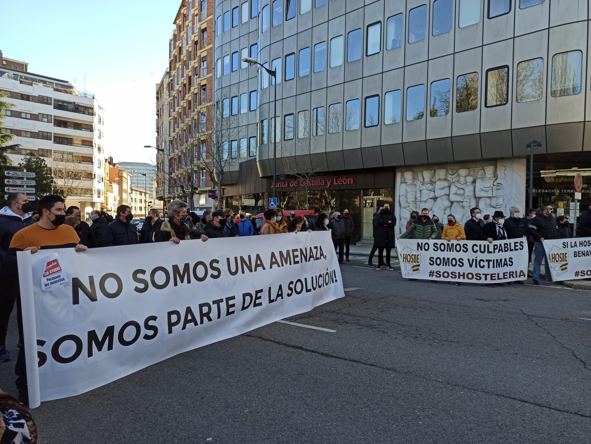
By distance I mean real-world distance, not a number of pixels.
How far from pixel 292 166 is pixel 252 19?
15732 mm

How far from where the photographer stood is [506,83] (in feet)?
63.1

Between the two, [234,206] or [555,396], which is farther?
[234,206]

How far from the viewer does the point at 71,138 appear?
248 feet

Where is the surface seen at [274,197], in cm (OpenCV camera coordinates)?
(-114, -133, 2506)

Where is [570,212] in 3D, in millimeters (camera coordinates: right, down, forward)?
(10897, -371, 18000)

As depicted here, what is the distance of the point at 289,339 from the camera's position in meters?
5.86

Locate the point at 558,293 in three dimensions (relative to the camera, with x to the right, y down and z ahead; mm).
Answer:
(5626, 1538, 9711)

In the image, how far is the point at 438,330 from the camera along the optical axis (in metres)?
6.29

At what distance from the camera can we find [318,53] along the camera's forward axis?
27797 mm

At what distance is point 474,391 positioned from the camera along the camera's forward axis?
418 cm

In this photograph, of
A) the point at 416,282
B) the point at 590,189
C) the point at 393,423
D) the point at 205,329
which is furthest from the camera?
the point at 590,189

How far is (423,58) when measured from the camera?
2219cm

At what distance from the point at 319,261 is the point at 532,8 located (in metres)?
16.6

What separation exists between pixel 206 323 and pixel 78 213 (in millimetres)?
5069

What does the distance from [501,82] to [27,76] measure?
3123 inches

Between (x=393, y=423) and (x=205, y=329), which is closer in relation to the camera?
(x=393, y=423)

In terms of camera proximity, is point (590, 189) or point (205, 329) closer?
point (205, 329)

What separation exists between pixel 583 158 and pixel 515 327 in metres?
15.7

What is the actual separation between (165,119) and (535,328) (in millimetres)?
71802

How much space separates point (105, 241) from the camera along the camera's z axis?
6852 mm

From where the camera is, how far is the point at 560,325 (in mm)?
6668

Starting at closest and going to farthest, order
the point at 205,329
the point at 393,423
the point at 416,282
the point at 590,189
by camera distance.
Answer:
the point at 393,423
the point at 205,329
the point at 416,282
the point at 590,189
